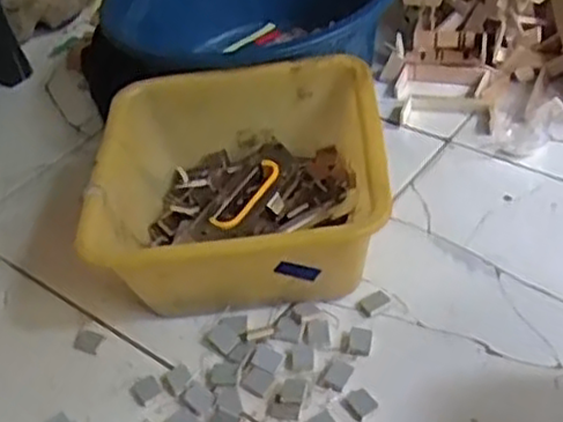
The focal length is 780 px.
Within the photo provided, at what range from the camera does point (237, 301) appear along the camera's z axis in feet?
2.31

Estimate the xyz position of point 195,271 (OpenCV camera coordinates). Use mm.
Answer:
(-73, 52, 674)

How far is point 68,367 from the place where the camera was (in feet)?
2.36

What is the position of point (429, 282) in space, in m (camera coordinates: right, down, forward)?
(0.140, 0.068, 0.728)

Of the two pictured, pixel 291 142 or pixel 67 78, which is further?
pixel 67 78

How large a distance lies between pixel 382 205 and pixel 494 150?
24.8 centimetres

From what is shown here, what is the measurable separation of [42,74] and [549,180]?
2.326ft

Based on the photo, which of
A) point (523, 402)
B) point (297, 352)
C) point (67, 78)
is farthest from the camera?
point (67, 78)

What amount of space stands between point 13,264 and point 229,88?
293mm

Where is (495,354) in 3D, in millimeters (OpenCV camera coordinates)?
(183, 123, 657)

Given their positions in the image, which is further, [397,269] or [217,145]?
[217,145]

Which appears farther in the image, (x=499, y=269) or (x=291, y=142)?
(x=291, y=142)

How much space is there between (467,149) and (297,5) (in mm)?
355

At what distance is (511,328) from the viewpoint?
2.208 ft

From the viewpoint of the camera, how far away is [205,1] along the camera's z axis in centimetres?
108.3

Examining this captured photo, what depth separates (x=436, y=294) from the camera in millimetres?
716

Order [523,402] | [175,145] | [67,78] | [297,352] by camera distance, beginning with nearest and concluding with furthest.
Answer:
[523,402] < [297,352] < [175,145] < [67,78]

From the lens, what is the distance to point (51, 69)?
111.9cm

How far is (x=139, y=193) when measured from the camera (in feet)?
2.62

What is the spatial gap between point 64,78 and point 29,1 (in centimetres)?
13.5

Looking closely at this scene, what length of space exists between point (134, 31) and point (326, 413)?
0.50 m

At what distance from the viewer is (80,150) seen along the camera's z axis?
0.97m

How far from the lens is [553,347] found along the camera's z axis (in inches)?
25.72
